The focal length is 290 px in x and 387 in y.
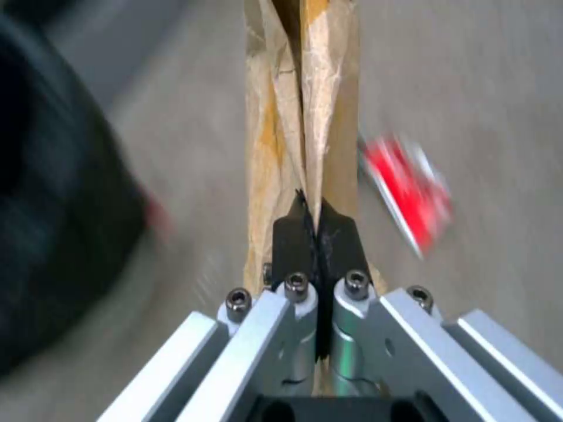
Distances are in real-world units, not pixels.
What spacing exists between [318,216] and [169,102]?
2.461 ft

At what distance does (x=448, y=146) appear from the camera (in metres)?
0.521

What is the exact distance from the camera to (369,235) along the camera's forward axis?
47.8 cm

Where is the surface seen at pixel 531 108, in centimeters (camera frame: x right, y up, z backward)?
(45.2, 14.2, -51.7)

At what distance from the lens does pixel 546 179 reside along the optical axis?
1.493ft

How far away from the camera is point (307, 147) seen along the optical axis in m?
0.135

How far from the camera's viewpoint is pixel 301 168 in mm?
136

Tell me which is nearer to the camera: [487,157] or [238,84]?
[487,157]

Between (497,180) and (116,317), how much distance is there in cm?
68.1

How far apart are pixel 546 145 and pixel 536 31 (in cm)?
24.4

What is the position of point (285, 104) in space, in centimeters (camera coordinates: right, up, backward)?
(0.2, 4.1, -14.3)

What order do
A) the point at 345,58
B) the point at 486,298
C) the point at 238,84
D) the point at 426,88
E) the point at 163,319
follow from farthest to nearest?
the point at 238,84 > the point at 426,88 > the point at 163,319 > the point at 486,298 > the point at 345,58

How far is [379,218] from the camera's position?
1.598 ft

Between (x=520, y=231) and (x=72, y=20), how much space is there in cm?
98.6

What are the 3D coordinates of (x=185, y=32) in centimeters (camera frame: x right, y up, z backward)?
(-31.4, 43.5, -91.6)

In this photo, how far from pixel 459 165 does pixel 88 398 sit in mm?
690

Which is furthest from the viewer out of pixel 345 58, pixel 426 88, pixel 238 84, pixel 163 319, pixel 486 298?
pixel 238 84

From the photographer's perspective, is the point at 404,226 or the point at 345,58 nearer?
the point at 345,58

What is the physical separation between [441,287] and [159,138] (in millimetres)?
652

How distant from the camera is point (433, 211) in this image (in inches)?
17.78

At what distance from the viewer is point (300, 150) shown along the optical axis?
0.455 feet

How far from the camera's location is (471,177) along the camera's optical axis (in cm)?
48.4

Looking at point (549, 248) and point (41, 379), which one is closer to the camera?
point (549, 248)
